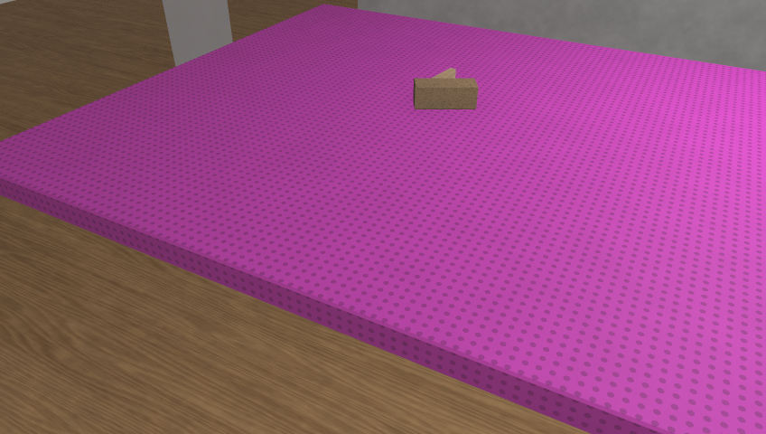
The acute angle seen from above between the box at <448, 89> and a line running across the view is 1 degree.
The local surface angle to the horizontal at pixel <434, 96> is 90 degrees.
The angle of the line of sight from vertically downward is 56 degrees.
